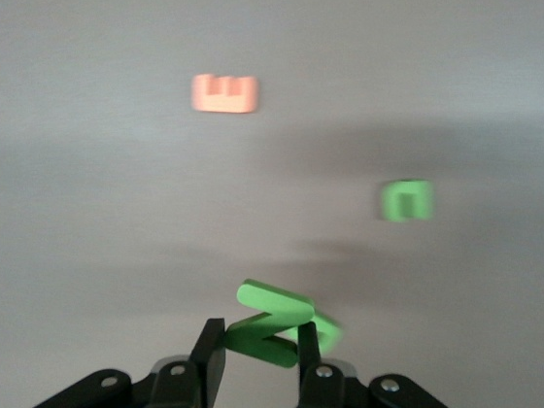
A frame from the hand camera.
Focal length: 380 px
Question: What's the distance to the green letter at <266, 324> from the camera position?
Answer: Around 0.15 m.

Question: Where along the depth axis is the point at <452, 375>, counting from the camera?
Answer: It's about 0.24 m away.

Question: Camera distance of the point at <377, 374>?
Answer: Its depth is about 0.24 m.

